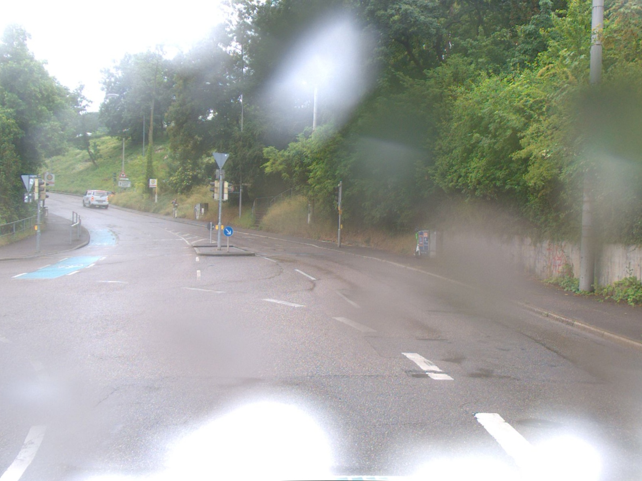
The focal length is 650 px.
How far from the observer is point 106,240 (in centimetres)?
3606

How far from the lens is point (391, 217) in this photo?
1277 inches

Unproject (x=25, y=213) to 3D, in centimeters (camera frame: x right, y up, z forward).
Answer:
(-1699, 146, 3757)

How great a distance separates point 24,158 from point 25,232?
22.8 feet

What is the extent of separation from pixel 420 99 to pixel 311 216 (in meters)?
17.0

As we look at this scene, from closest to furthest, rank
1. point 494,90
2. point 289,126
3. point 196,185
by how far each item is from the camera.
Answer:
point 494,90 < point 289,126 < point 196,185

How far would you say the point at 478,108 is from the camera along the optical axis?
63.7 feet

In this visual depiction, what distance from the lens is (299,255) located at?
28.4 metres

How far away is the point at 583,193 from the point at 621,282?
2.56m

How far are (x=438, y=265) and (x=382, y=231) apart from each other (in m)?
11.3

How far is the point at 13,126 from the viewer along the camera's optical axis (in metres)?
34.8

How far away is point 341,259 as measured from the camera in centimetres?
2664

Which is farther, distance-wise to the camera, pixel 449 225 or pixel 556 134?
pixel 449 225

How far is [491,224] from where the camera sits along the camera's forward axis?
21.9 metres

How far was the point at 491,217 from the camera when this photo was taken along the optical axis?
21.9 metres

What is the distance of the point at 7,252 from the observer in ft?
96.5

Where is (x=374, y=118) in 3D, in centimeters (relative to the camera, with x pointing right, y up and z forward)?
(225, 493, 2729)

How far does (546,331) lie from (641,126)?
14.0 feet

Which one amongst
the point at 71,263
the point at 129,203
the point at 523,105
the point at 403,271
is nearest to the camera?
the point at 523,105

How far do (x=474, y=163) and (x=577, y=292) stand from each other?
5872 millimetres

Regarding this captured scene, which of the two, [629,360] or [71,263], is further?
[71,263]

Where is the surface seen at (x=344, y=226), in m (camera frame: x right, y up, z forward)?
(1.20, 0.71, 33.67)

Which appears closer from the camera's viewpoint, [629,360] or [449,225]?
[629,360]
